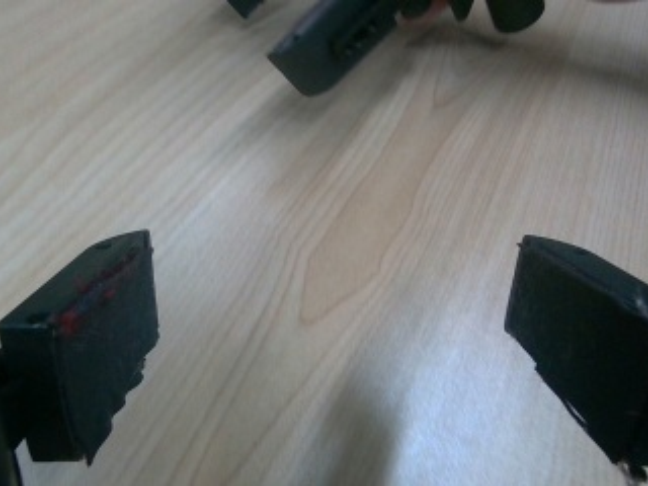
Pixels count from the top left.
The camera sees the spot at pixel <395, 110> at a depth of 8.1 in.
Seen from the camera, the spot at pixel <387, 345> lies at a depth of 5.5 in.
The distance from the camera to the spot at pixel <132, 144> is 6.5 in.
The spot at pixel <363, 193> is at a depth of 6.8 in.
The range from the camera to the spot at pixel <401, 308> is 5.8 in.
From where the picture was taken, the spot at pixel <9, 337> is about 2.2 in away.
